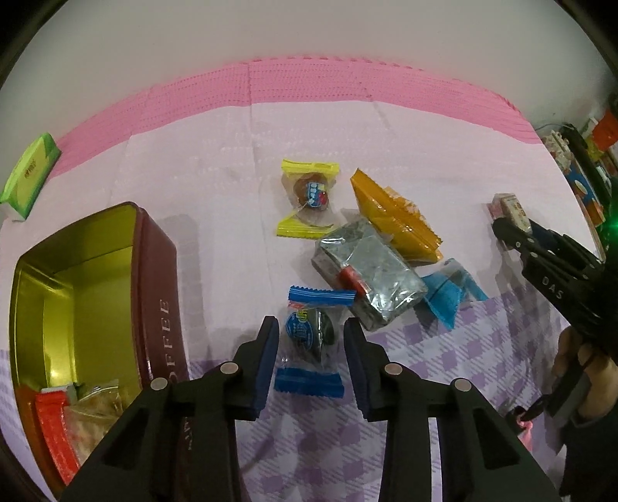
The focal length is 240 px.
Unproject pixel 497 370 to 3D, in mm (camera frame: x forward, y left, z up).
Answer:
(124, -142, -82)

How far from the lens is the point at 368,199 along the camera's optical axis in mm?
133

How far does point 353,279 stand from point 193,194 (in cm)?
13.7

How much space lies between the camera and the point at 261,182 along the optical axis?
173 millimetres

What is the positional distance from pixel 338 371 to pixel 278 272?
70 millimetres

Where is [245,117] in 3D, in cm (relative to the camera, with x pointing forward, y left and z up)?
(20.6, 6.6, 14.8)

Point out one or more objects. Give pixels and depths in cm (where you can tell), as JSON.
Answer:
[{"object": "blue candy", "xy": [309, 340], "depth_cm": 11.4}, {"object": "table", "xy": [232, 193], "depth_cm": 16.8}, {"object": "open toffee tin", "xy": [155, 294], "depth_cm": 10.5}, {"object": "green packet", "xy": [29, 174]}]

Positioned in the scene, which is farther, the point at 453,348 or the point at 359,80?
the point at 359,80

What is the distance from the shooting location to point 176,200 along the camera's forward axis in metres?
0.164

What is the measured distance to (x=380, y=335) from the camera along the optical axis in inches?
5.32

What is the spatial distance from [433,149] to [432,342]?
0.625 ft

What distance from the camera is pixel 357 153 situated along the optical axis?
191 mm

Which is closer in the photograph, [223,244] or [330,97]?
[223,244]

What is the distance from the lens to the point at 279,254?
0.152 metres

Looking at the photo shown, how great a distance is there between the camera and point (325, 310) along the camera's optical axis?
0.123m

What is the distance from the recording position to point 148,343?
0.085m

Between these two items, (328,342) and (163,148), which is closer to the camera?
(328,342)

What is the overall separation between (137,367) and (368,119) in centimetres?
27.7
